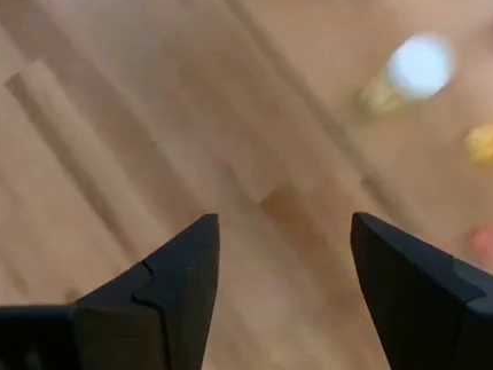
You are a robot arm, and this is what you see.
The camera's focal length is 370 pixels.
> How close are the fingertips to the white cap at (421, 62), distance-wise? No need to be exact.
0.11 m
